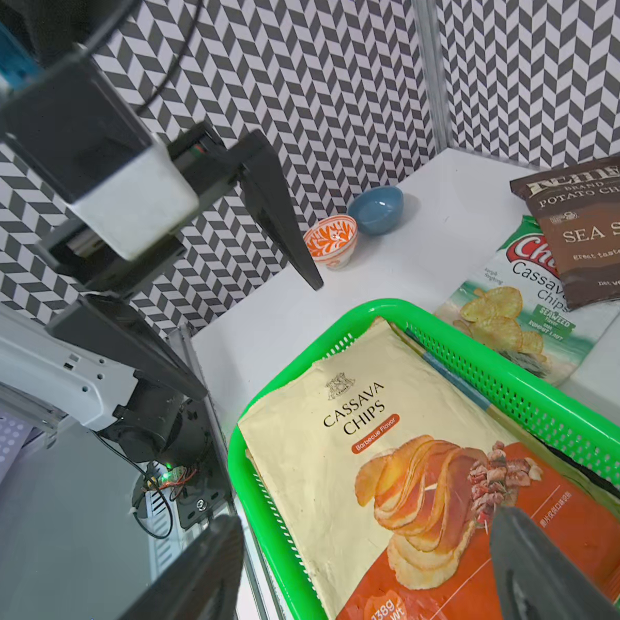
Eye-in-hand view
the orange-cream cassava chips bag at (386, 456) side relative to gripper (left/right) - right
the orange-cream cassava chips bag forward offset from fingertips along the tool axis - 6.4 inches
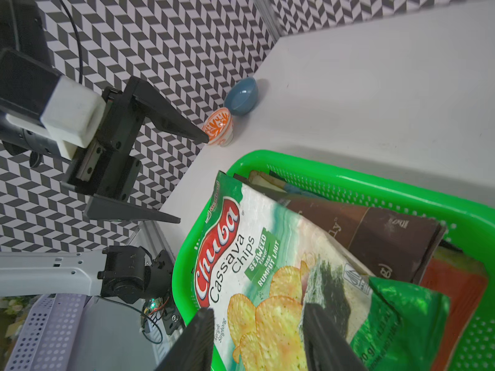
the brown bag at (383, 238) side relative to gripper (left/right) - right
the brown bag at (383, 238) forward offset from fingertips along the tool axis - 3.1 inches
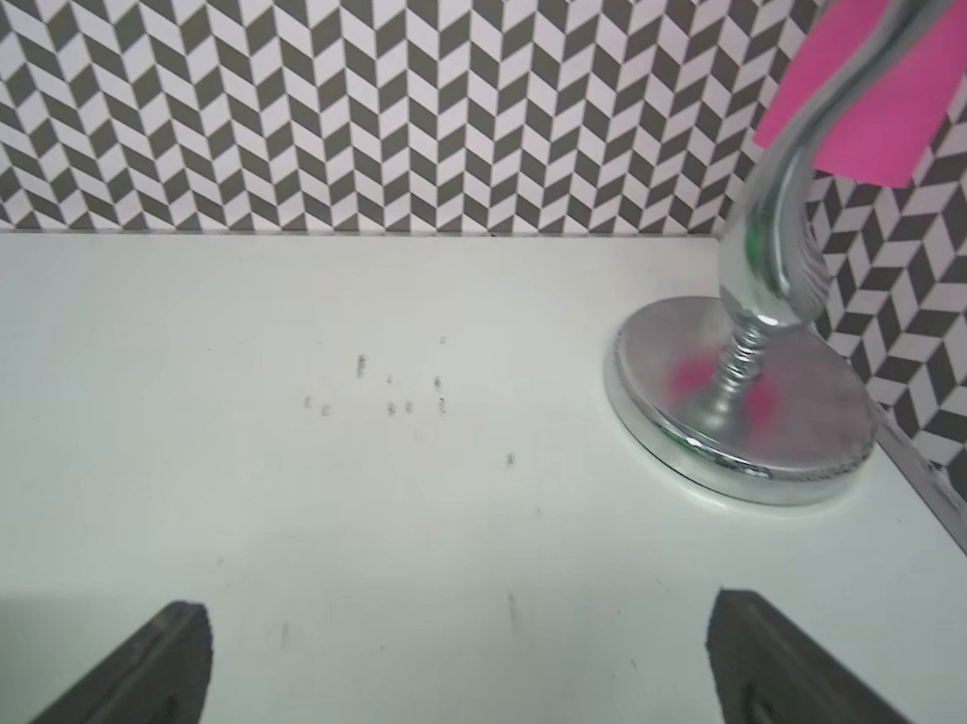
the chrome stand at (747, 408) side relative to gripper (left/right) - right
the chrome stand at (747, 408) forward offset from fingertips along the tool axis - 7.2 inches
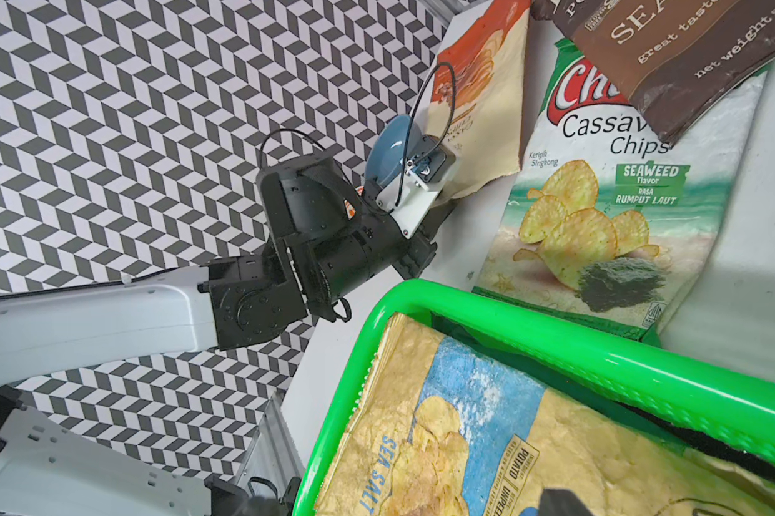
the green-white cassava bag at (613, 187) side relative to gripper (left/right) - right
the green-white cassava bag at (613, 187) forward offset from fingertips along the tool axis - 10.0 inches
